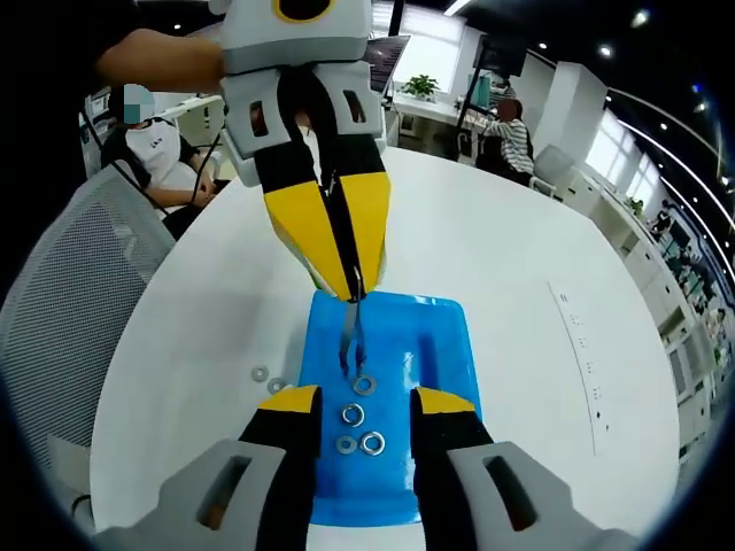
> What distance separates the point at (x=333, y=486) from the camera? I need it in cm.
Around 12.9 cm.
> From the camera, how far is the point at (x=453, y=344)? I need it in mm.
It's about 188 mm away.
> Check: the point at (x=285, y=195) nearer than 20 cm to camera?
Yes.
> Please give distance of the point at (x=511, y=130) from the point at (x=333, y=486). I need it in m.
Straight line: 2.094 m.
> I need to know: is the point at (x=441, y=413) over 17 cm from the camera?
No.
